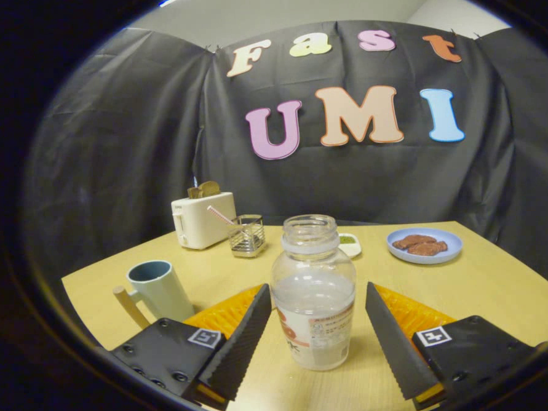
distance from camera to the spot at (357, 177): 728 mm
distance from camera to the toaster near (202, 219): 590 mm
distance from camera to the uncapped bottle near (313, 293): 115 mm
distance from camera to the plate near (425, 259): 297 mm
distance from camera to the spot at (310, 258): 122 mm
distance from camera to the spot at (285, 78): 802 mm
